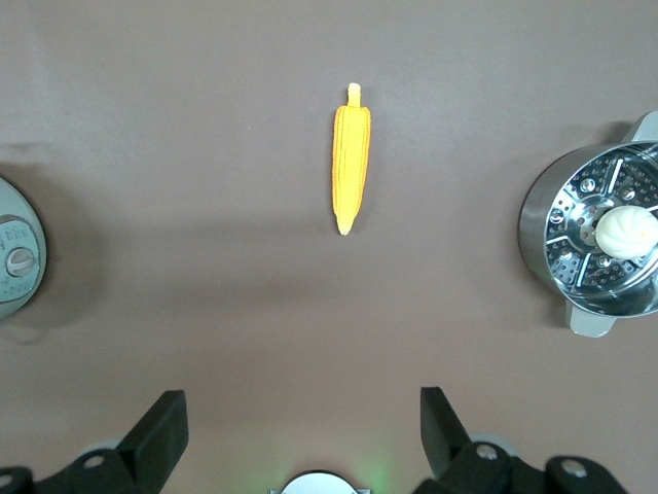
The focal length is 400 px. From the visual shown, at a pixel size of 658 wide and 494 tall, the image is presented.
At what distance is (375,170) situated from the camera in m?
0.589

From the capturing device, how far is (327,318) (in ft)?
2.105

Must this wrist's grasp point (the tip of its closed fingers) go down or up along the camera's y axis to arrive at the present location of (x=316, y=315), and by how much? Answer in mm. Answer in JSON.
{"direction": "down", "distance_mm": 47}

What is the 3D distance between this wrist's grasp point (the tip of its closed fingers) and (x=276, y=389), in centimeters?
54.5

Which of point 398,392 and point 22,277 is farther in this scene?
point 398,392

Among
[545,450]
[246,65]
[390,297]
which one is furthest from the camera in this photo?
[545,450]

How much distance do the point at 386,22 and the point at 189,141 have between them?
0.326m

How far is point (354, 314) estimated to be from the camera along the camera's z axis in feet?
2.095

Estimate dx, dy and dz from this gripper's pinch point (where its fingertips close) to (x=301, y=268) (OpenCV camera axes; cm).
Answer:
(-3.6, -2.9, 46.0)

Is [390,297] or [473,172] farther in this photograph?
[390,297]

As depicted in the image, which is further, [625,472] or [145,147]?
[625,472]

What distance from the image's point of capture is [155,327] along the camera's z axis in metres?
0.652

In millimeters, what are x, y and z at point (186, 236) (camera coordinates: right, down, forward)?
(-225, -19, 617)

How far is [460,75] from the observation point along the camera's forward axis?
0.555m

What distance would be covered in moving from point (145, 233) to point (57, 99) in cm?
22.7

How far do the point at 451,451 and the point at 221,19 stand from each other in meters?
0.604

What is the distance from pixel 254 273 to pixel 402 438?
385mm

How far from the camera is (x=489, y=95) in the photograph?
560 mm

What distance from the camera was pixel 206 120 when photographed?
0.578 metres

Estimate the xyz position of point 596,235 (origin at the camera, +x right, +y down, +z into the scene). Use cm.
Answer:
(39.4, -2.0, 58.6)

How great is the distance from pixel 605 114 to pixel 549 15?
6.24 inches

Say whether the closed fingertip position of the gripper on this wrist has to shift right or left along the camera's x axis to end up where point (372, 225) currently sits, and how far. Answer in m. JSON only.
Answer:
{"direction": "right", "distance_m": 0.073}

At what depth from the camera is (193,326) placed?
25.61 inches

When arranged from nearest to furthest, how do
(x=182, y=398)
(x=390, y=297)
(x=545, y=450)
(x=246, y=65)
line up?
(x=182, y=398) < (x=246, y=65) < (x=390, y=297) < (x=545, y=450)

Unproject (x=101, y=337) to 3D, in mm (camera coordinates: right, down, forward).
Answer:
(-384, 147, 659)

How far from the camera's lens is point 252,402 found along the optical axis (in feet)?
2.227

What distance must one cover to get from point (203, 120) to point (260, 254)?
0.215 meters
